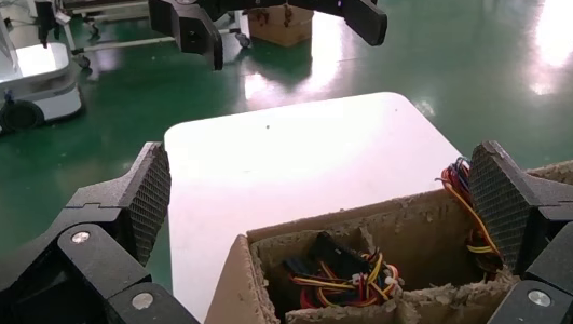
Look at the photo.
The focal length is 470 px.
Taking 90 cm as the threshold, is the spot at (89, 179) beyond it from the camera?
Yes.
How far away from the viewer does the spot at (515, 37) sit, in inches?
About 123.9 in.
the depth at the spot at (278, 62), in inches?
About 117.7 in.
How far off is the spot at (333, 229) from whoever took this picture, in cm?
About 42.4 cm.
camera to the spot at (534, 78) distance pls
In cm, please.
About 269.7 cm.
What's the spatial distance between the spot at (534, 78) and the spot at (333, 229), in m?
About 2.725 m.
